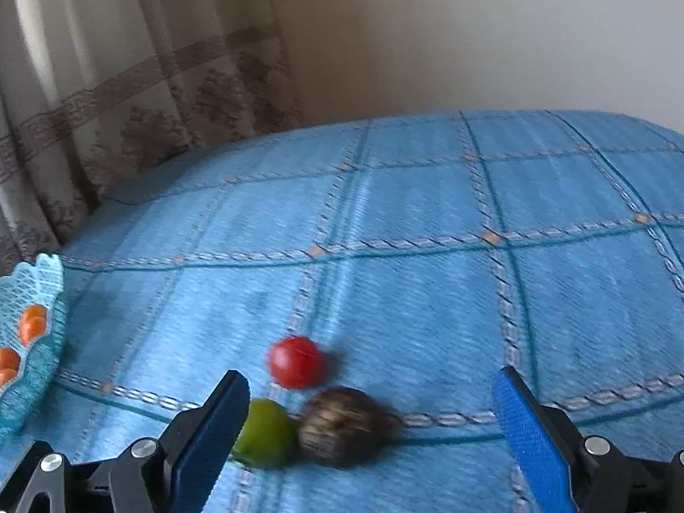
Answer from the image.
Ranking the cloth at x=580, y=250 and the red tomato at x=297, y=364 by depth, the farther comes out as the cloth.
The true width of the red tomato at x=297, y=364 is 2.9 centimetres.
Measured from the camera, the green tomato at x=267, y=441 is 14.0 centimetres away.
